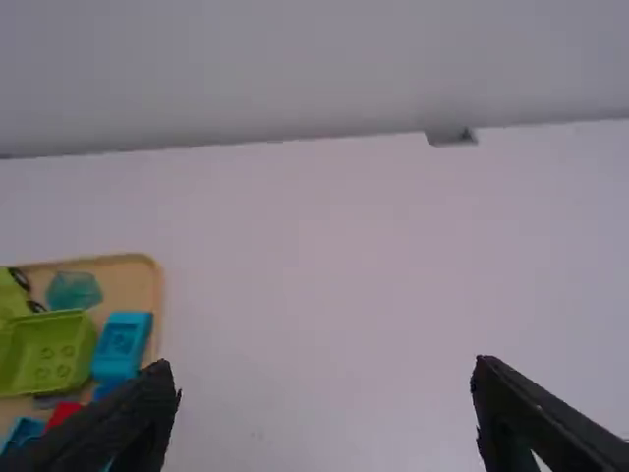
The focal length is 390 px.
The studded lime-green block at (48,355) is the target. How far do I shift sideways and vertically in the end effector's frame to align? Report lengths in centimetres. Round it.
To center the studded lime-green block at (48,355) on the tool axis, the gripper moves 22 cm left and 15 cm down.
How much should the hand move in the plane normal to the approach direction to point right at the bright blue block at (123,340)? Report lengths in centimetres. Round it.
The sideways and vertical offset from the gripper's axis to the bright blue block at (123,340) is 17 cm left and 15 cm down.
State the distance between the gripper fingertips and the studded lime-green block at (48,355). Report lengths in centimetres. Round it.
It measures 32 cm.
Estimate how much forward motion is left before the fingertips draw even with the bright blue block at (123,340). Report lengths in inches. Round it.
7 in in the pointing direction.
